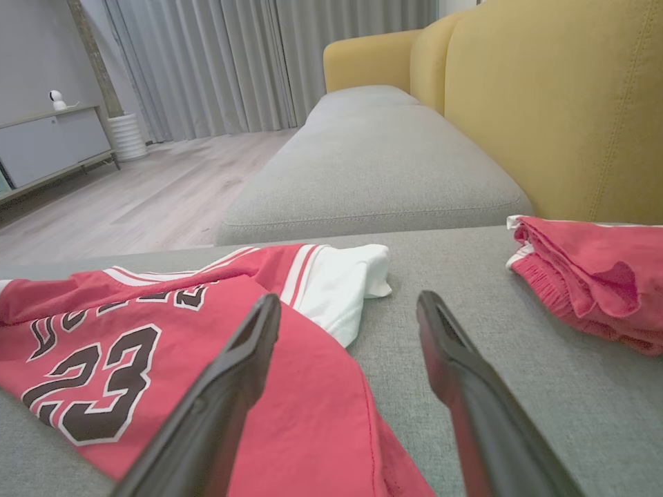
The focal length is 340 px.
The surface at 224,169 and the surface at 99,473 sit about 2.4 m from each other.
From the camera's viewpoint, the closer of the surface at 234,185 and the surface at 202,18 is the surface at 234,185.
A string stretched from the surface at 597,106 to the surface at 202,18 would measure 3.8 m.
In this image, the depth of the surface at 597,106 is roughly 0.4 m.
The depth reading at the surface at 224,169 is 2.4 m.
